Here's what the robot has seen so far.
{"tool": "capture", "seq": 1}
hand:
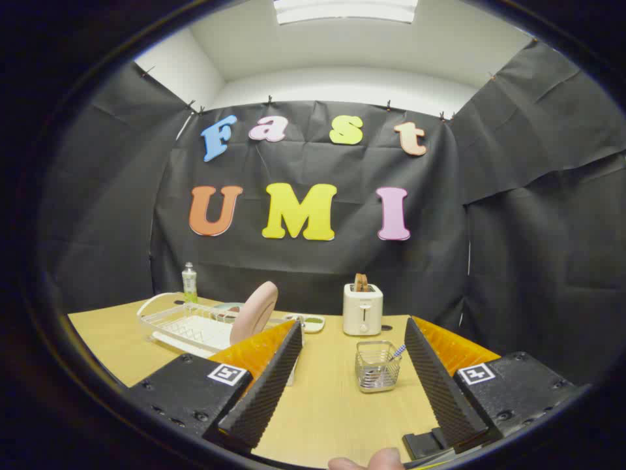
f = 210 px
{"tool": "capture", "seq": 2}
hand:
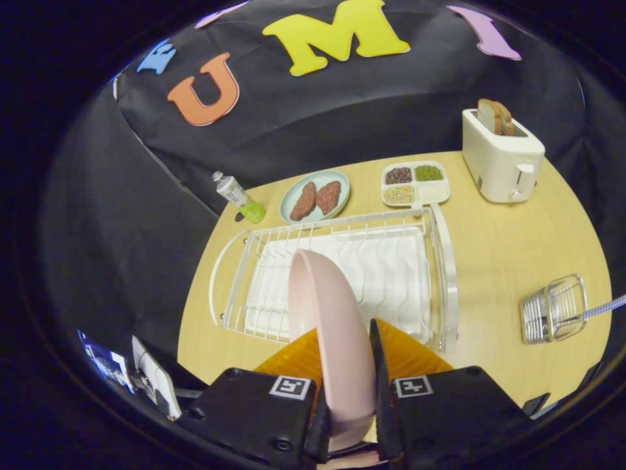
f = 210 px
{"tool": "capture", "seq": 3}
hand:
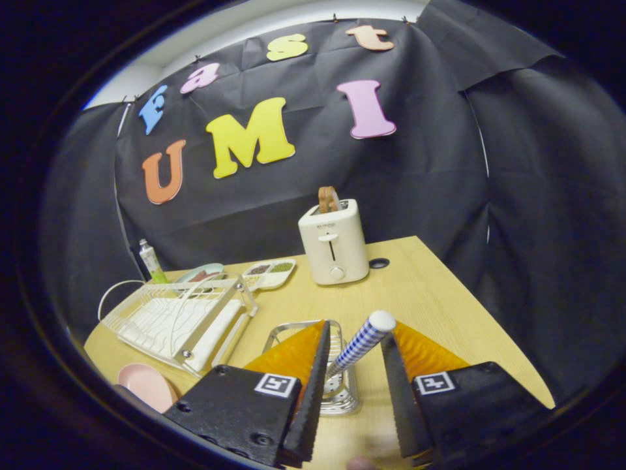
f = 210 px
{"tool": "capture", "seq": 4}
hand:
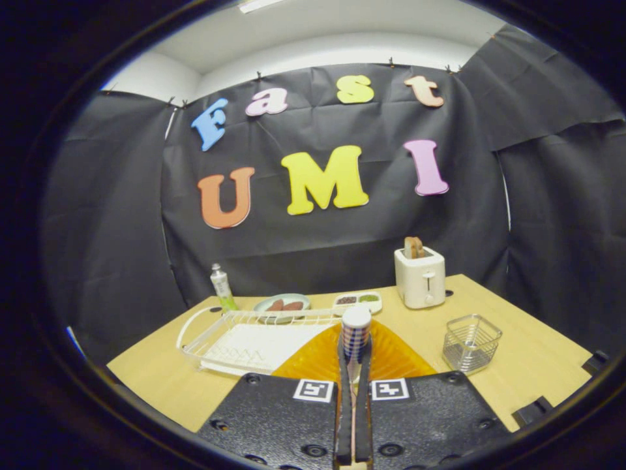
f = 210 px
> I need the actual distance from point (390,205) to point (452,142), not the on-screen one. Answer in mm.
501 millimetres
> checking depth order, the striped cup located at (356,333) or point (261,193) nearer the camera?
the striped cup located at (356,333)
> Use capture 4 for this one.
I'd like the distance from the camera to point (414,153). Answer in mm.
796 millimetres
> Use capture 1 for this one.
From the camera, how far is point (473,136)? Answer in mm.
768 millimetres
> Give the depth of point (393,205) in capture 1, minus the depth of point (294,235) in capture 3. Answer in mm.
212 millimetres
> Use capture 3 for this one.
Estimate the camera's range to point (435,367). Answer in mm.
64 millimetres
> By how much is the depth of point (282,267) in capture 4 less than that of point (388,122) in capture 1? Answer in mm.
151 millimetres
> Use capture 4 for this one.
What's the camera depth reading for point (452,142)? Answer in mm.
746 millimetres
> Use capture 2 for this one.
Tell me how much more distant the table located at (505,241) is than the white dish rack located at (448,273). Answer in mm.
64 millimetres
